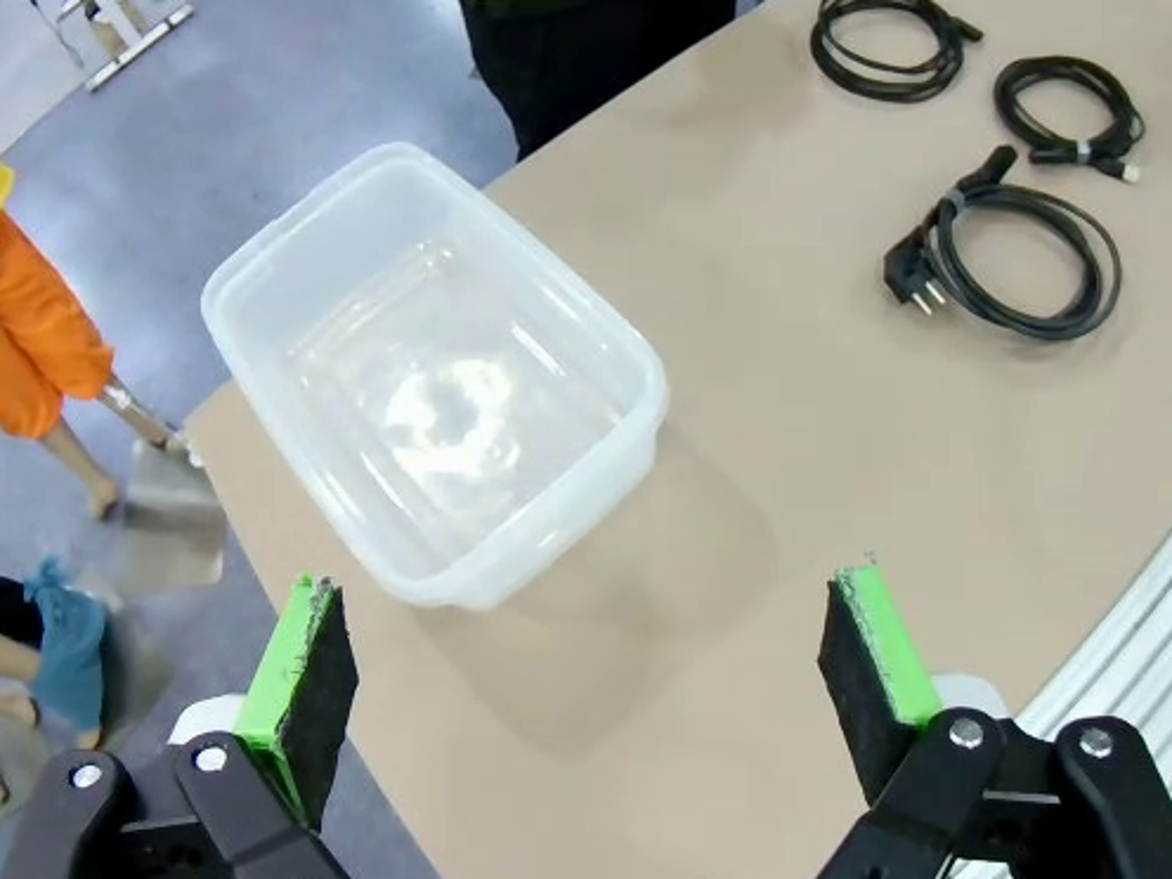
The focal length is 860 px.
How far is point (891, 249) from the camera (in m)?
0.603
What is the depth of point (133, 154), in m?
2.520
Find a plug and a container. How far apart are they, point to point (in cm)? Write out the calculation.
Plug: at (908, 272), depth ~ 59.3 cm
Container: at (457, 398), depth ~ 64.2 cm
Gap across the image ~ 34.5 cm
Depth gap = 64.2 - 59.3 = 4.9 cm
Total distance = sqrt(gap across the image**2 + depth gap**2) = sqrt(34.5**2 + 4.9**2) = 34.8 cm
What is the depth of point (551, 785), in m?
0.494
